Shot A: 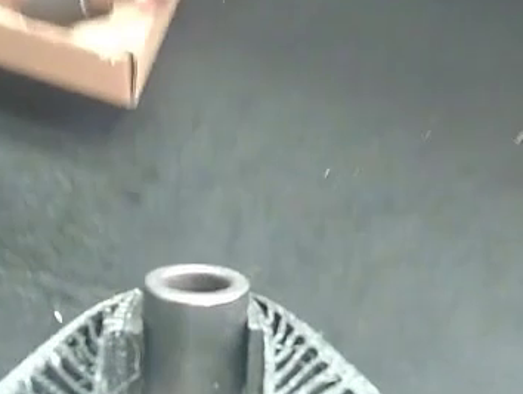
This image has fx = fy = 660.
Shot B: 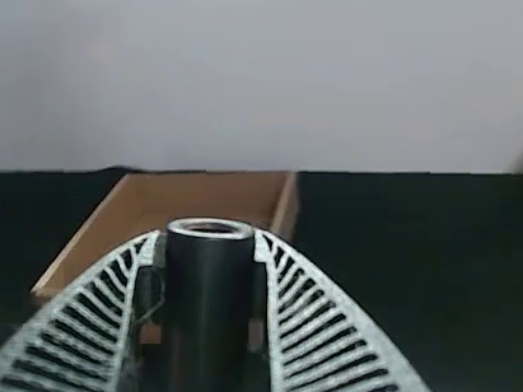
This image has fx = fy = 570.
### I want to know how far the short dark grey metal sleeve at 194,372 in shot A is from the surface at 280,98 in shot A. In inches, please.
6.9 inches.

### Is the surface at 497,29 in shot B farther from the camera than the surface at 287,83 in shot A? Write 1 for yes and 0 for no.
1

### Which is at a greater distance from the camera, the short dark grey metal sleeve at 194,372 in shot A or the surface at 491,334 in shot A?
The surface at 491,334 in shot A.

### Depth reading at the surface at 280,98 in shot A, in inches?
10.7 inches.

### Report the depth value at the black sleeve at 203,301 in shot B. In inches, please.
4.7 inches.

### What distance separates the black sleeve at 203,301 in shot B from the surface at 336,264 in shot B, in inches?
11.9 inches.

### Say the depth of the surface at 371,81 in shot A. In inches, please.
11.1 inches.

